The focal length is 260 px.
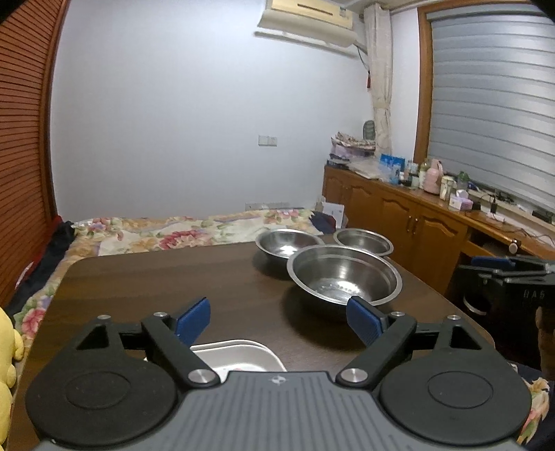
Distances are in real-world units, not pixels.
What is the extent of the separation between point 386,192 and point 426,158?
0.577m

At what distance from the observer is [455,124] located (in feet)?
4.895

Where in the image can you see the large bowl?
(343,278)

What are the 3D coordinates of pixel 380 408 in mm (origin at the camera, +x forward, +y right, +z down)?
(47, 23, 39)

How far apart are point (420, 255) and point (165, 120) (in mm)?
2139

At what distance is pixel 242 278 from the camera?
450 mm

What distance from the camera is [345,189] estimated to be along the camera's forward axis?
2189mm

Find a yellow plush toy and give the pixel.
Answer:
(7,347)

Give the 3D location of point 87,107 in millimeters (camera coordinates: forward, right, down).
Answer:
(1469, -1594, -1097)

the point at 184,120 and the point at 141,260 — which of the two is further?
the point at 184,120

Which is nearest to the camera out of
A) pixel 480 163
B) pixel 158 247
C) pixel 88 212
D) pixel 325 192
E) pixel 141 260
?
pixel 141 260

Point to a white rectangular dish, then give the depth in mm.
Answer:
[239, 354], 269 mm

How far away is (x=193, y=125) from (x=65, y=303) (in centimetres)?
194.0

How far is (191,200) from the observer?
214.2 centimetres

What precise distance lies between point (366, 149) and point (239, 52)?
142.0cm

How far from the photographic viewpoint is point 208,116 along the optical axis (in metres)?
1.916

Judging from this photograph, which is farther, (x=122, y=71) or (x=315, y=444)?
(x=122, y=71)

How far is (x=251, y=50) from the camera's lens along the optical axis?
5.849ft

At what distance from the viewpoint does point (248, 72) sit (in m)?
1.864

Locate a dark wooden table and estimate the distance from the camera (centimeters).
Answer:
[173,278], 43.0 centimeters

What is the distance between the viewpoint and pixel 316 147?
7.741ft
